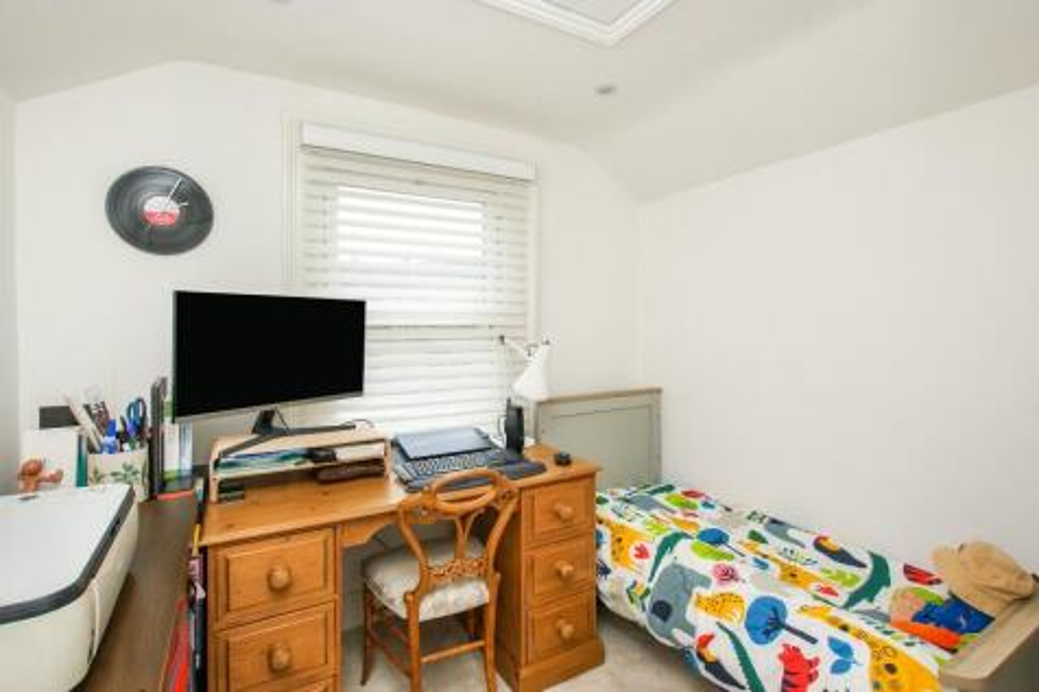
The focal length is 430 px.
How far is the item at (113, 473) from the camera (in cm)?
136.0
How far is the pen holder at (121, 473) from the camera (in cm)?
136.0
